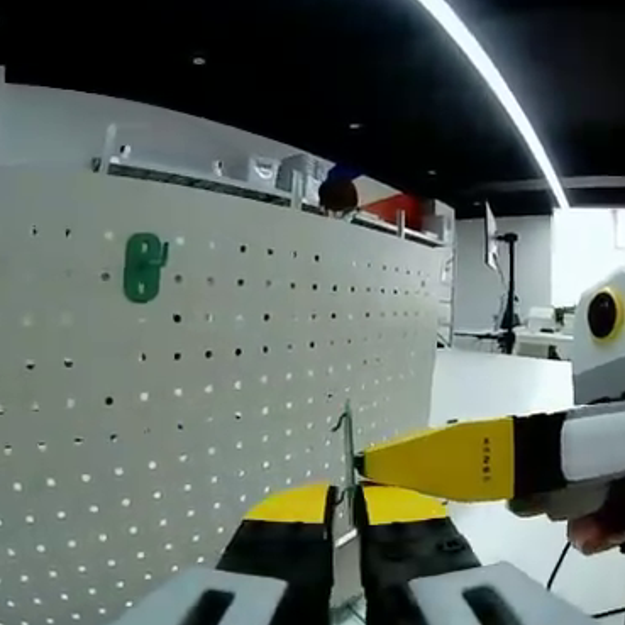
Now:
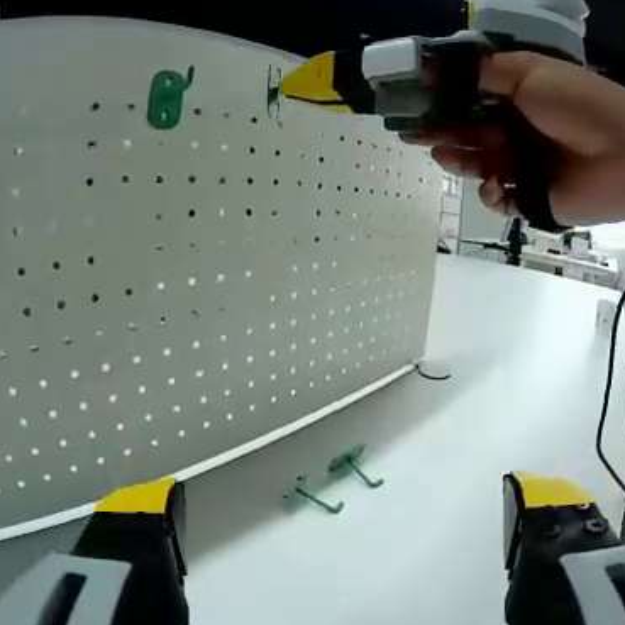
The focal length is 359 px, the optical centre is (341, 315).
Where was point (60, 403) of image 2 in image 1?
[60, 564]
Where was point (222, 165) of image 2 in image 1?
[209, 337]
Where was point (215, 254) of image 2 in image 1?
[206, 430]
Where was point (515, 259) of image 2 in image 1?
[509, 347]
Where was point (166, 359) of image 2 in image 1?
[163, 528]
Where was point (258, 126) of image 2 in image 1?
[245, 285]
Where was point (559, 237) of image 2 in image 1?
[552, 316]
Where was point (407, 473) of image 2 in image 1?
hidden
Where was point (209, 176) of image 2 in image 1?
[195, 351]
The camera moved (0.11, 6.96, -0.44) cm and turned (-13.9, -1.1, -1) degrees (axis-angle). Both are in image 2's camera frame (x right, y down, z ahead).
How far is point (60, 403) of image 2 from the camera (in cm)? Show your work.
Match in image 1: (60, 564)
Lens distortion: too large to triangulate
Depth ~ 19.3 cm
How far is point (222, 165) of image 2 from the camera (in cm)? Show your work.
Match in image 1: (209, 337)
Lens distortion: too large to triangulate
Depth ~ 24.7 cm
